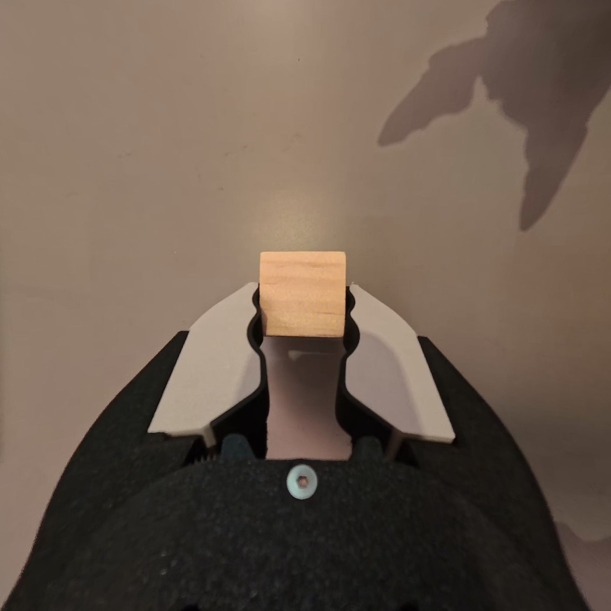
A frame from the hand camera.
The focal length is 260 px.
Relative to the camera, the surface at x=195, y=76 sits at a depth of 20.4 cm.
The z-distance from the camera to the surface at x=77, y=4 is 20.3 cm.
The straight-line distance between the surface at x=246, y=3 and the surface at x=77, y=4 is 13.4 cm.
From the viewpoint of this photo, the surface at x=246, y=28 is 20.4 cm away.
In this image, the depth of the surface at x=246, y=3 is roughly 20.3 cm.
From the surface at x=560, y=73 to the surface at x=436, y=308 it is 21.0 cm.
Judging by eye, the surface at x=560, y=73 is 20.3 cm from the camera.
The surface at x=195, y=76 lies at a distance from the surface at x=246, y=28 of about 5.6 cm.
